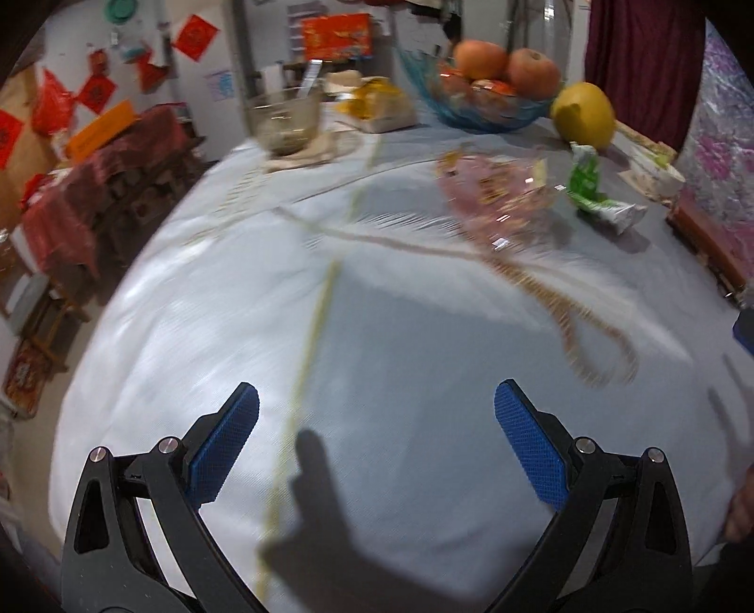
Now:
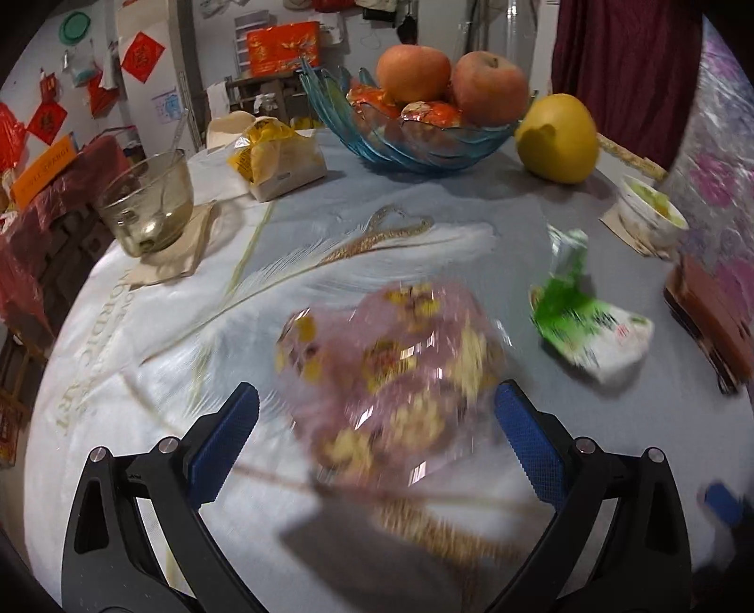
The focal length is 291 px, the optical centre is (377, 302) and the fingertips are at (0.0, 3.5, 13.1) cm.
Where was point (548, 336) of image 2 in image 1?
[578, 197]
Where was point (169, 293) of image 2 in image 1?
[310, 171]
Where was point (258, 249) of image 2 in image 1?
[382, 154]
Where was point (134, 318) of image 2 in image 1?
[277, 184]
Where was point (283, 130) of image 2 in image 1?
[390, 87]
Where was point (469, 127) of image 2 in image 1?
[520, 98]
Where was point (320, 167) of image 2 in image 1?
[413, 117]
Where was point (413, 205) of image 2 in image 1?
[483, 144]
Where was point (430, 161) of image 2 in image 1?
[493, 120]
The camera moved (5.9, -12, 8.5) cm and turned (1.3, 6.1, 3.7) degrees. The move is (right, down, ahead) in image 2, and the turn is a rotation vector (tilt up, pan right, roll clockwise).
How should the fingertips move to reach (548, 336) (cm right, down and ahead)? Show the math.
Same point in image 1: (578, 197)
Lens distortion: too large to triangulate
Depth by eye ≈ 13.9 cm
Right of the camera ≈ 9.4 cm
Down from the camera ≈ 1.8 cm
Offset = (right, down, depth) - fingertips = (9.4, 1.8, 13.9) - (0.0, 3.5, 13.1) = (9.4, -1.7, 0.8) cm
Between the fingers? no
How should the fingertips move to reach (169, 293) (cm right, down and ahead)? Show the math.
Same point in image 1: (310, 171)
Lens distortion: too large to triangulate
Depth by eye ≈ 19.1 cm
Right of the camera ≈ -16.8 cm
Down from the camera ≈ -0.7 cm
Offset = (right, down, depth) - fingertips = (-16.8, -0.7, 19.1) - (0.0, 3.5, 13.1) = (-16.8, -4.2, 6.0) cm
Between the fingers? no
